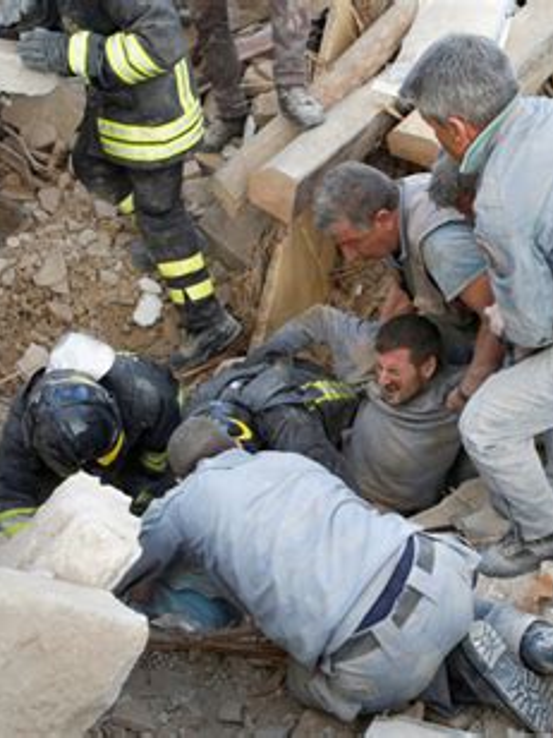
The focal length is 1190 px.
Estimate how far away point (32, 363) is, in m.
5.746
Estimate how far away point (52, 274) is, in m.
5.914
